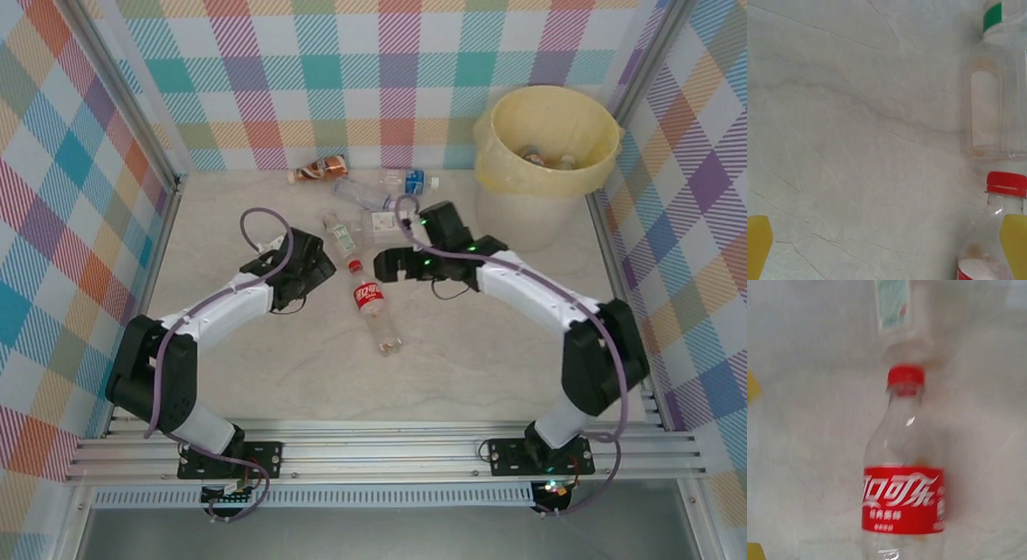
Distance from the jaw tips to the cola bottle at pixel [903, 506] along the approach axis? No need to be exact. 9 cm
